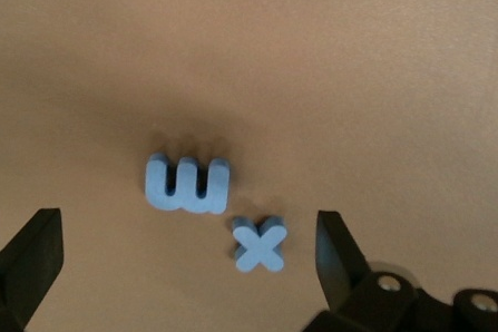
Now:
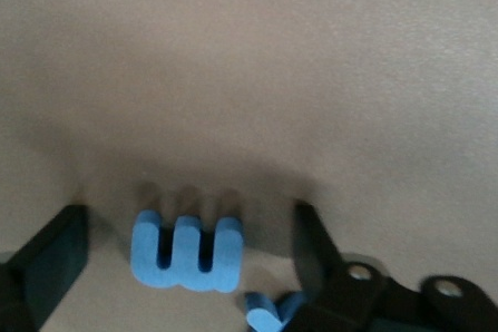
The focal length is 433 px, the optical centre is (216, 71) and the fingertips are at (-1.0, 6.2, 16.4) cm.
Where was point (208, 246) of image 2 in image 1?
[203, 179]
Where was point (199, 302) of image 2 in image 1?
[197, 221]
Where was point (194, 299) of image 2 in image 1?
[193, 218]
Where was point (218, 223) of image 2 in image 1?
[211, 162]
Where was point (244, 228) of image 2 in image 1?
[231, 166]
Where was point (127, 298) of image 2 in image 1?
[142, 217]
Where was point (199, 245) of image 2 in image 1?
[197, 178]
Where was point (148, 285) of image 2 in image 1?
[158, 208]
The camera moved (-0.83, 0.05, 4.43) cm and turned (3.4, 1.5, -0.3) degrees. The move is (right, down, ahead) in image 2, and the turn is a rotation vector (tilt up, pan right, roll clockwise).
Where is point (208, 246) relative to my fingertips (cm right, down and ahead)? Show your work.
Same point in image 1: (203, 179)
Lens distortion: small
With the camera's turn undone = (203, 179) rotated by (-3.4, -1.5, 0.3) degrees = (191, 207)
Parallax in y = 207 − 246 = -39 px
Pixels from centre = 207 − 71 = 136 px
Depth = (focal length × move down − pixels from centre × move ahead) / parallax = (433 × 0.05 − 136 × 4.43) / (-39) = (21.65 − 602.48) / (-39) = -580.83 / (-39) = 14.9 cm
Right of the camera = (x − centre x) × depth / focal length = (208 − 216) × 14.9 / 433 = -0.3 cm
Down from the camera = (y − centre y) × depth / focal length = (246 − 71) × 14.9 / 433 = 6.0 cm
Offset = (right, down, depth) − fingertips = (-0.3, 6.0, 14.9) − (-1.0, 6.2, 16.4) = (0.7, -0.2, -1.5) cm
Would closing now pinch that exact spot? yes
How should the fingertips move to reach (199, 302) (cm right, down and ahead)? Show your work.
Same point in image 1: (197, 221)
Lens distortion: small
With the camera's turn undone = (197, 221) rotated by (-3.4, -1.5, 0.3) degrees = (184, 251)
Parallax in y = 251 − 302 = -51 px
Pixels from centre = 251 − 71 = 180 px
Depth = (focal length × move down − pixels from centre × move ahead) / parallax = (433 × 0.05 − 180 × 4.43) / (-51) = (21.65 − 797.4) / (-51) = -775.75 / (-51) = 15.2 cm
Right of the camera = (x − centre x) × depth / focal length = (199 − 216) × 15.2 / 433 = -0.6 cm
Down from the camera = (y − centre y) × depth / focal length = (302 − 71) × 15.2 / 433 = 8.1 cm
Offset = (right, down, depth) − fingertips = (-0.6, 8.1, 15.2) − (-1.0, 6.2, 16.4) = (0.4, 1.9, -1.2) cm
Would closing now pinch that exact spot? no
